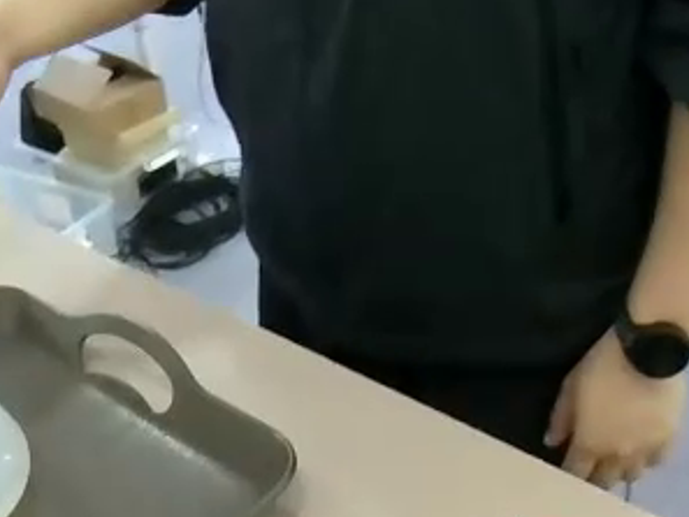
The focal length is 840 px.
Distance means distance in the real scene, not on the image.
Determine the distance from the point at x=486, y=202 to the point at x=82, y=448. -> The point at x=486, y=202 and the point at x=82, y=448 sit about 27.5 centimetres from each other.
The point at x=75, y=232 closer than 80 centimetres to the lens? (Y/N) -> N
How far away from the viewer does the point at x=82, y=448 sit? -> The point at x=82, y=448 sits 44.9 centimetres from the camera.
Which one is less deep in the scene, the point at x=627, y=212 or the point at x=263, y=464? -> Checking the point at x=627, y=212 against the point at x=263, y=464, the one with less depth is the point at x=263, y=464.
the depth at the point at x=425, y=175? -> In camera coordinates, the point at x=425, y=175 has a depth of 49.6 centimetres.
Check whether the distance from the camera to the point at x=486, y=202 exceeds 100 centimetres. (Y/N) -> N
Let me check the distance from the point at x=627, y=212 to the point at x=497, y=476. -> From the point at x=627, y=212 to the point at x=497, y=476 it is 19.5 centimetres.
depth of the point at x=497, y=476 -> The distance between the camera and the point at x=497, y=476 comes out to 42.0 centimetres.
